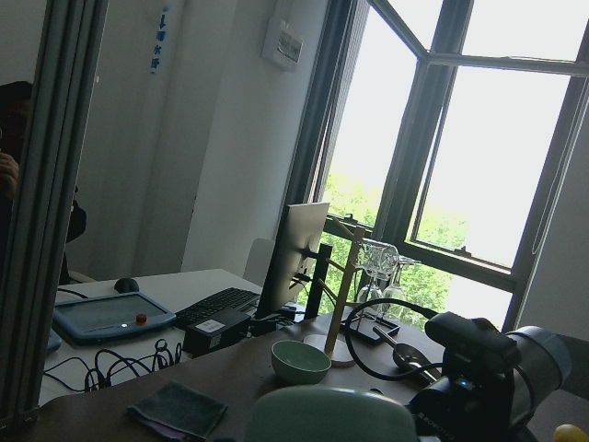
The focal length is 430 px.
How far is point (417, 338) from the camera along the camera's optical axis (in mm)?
1395

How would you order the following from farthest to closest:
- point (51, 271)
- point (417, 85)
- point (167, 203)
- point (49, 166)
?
point (167, 203), point (417, 85), point (51, 271), point (49, 166)

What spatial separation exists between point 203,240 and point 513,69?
1.889 m

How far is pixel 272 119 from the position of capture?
288.5 cm

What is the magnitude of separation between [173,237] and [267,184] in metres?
0.805

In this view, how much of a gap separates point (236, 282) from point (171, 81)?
4.420ft

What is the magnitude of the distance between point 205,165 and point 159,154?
0.319 meters

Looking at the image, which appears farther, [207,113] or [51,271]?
[207,113]

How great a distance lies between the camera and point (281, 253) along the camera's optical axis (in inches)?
44.43

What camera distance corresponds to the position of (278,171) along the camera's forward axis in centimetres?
311.6

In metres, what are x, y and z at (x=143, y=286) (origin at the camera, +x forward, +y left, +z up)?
(1.529, 0.542, -0.226)

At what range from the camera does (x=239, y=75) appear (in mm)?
2491

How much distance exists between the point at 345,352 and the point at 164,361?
1.491 ft

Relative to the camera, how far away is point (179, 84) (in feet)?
8.138

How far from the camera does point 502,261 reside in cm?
274.7

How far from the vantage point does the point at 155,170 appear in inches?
101.46

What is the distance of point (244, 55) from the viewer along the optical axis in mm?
2483

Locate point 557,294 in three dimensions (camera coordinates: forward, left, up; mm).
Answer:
(2046, -1256, -339)

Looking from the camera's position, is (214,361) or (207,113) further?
(207,113)

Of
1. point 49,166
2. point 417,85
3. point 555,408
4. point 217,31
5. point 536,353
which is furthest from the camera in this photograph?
point 217,31

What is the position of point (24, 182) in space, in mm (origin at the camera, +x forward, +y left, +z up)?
(532, 337, 51)

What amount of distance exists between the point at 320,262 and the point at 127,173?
67.99 inches

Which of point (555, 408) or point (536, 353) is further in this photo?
point (555, 408)
